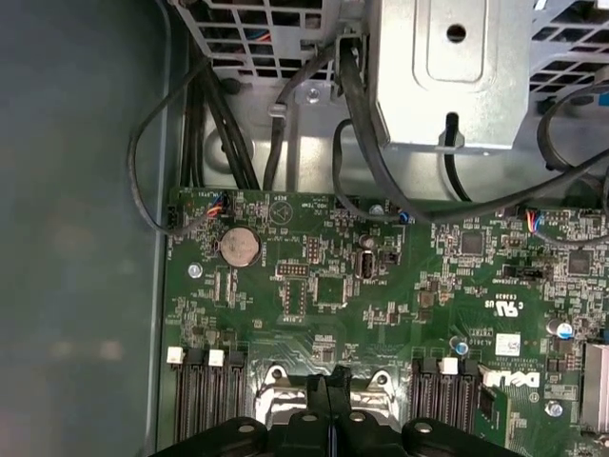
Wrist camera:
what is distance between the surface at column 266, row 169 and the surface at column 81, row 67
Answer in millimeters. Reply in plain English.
The estimated distance from the surface at column 81, row 67 to the surface at column 266, row 169 is 106 mm.
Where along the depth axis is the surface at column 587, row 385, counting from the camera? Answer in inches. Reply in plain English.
Along the camera's viewing axis, the surface at column 587, row 385 is 7.7 in out.
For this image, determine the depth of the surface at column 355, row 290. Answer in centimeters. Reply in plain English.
The surface at column 355, row 290 has a depth from the camera of 20.0 cm.
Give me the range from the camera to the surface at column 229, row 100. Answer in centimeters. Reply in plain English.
In this image, the depth of the surface at column 229, row 100 is roughly 21.8 cm.
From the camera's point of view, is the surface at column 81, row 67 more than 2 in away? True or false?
true
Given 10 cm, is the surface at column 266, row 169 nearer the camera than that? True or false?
false
